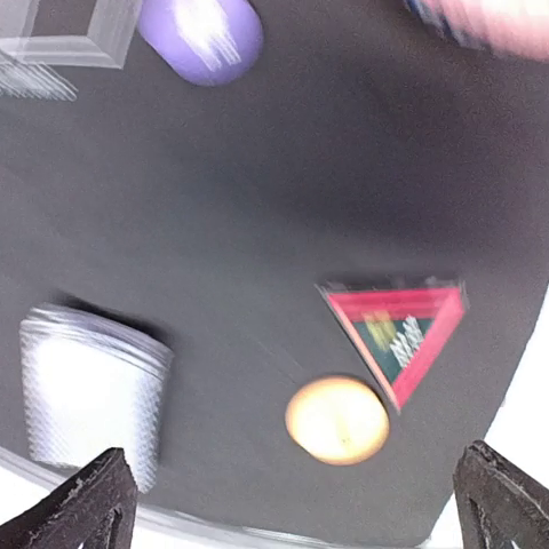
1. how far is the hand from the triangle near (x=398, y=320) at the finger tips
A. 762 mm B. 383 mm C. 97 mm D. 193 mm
C.
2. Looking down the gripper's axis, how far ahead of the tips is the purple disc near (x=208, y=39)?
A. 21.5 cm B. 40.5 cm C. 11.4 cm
C.
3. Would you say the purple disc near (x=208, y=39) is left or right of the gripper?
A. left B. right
A.
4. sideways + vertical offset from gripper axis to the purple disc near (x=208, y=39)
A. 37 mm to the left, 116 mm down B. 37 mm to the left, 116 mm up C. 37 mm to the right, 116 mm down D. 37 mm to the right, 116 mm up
B.
